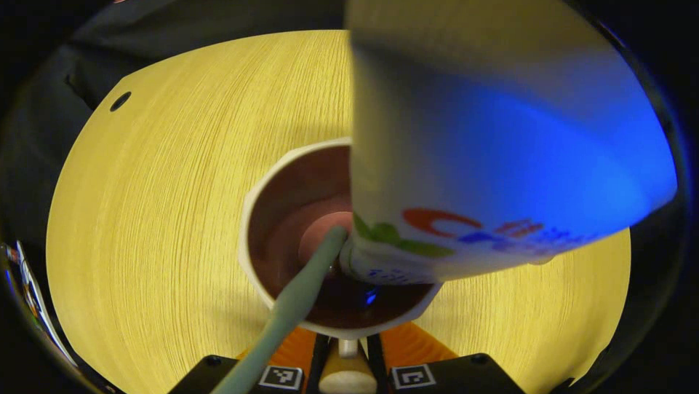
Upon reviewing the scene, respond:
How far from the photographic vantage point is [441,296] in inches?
8.35

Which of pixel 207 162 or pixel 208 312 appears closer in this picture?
pixel 208 312

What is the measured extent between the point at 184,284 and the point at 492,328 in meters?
0.373

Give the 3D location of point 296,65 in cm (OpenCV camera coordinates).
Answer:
(-9.1, -26.2, 33.7)

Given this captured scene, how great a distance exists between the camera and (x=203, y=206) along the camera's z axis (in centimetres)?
24.1

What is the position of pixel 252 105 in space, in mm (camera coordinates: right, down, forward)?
(-144, -157, 303)

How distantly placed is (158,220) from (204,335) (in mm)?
176

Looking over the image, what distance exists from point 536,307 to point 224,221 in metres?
0.422

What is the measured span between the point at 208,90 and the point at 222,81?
31 millimetres

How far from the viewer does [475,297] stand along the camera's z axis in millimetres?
212

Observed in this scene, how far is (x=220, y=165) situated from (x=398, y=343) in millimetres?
286

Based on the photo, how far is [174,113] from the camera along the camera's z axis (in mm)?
301

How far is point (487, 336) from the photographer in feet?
0.628

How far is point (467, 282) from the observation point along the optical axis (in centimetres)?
21.8

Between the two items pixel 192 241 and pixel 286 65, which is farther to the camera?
pixel 286 65

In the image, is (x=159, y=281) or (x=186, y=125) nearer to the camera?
(x=159, y=281)

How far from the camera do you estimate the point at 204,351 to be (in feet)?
0.568

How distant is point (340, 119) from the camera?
0.295 meters

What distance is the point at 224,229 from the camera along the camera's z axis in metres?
0.233

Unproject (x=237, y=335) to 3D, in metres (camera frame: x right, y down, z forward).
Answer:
(-0.123, 0.167, 0.189)

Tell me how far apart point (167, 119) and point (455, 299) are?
0.532m
